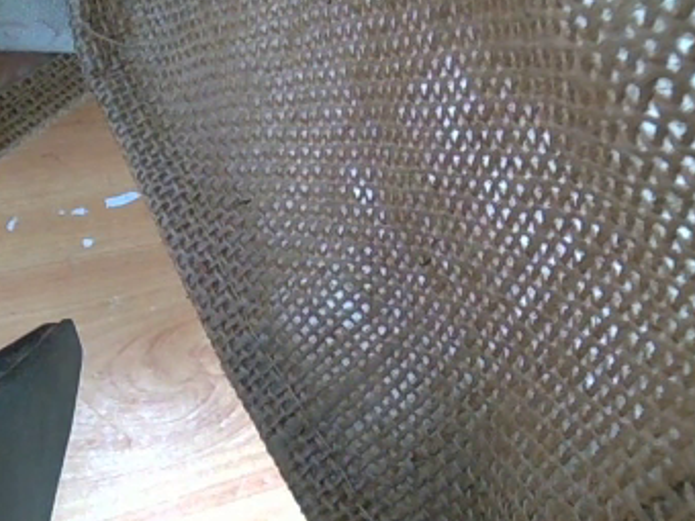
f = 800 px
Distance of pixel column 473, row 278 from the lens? Roughly 8.6 centimeters.
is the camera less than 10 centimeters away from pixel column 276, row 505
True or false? False.
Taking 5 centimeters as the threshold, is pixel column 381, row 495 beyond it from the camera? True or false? True.
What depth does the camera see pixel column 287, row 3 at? Roughly 10.5 centimeters.
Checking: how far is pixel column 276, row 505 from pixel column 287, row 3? Roughly 15.6 centimeters.
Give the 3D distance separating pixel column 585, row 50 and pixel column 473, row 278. Roughly 2.8 centimeters.
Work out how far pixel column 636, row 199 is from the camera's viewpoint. Roughly 6.5 centimeters.
